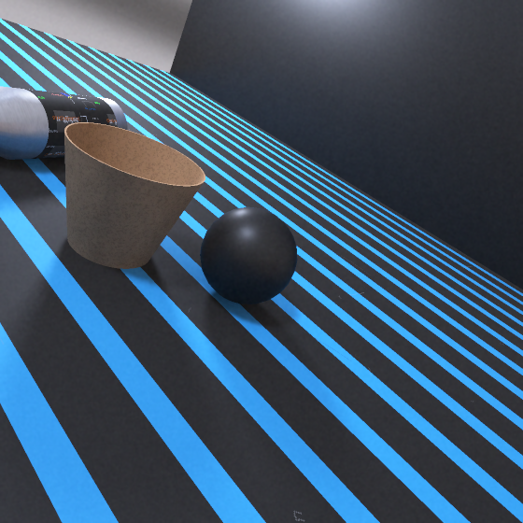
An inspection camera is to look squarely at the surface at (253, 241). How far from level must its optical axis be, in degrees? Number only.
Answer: 40
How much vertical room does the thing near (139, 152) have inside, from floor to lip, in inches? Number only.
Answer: 2.5
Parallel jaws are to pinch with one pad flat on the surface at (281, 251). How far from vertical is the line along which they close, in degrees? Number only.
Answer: 51
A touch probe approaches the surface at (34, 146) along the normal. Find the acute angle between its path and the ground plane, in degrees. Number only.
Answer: 14
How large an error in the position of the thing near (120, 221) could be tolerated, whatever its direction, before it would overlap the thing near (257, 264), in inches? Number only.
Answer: 0.8
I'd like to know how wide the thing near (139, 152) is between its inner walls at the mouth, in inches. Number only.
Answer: 3.4
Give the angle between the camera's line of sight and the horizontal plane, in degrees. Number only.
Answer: 23
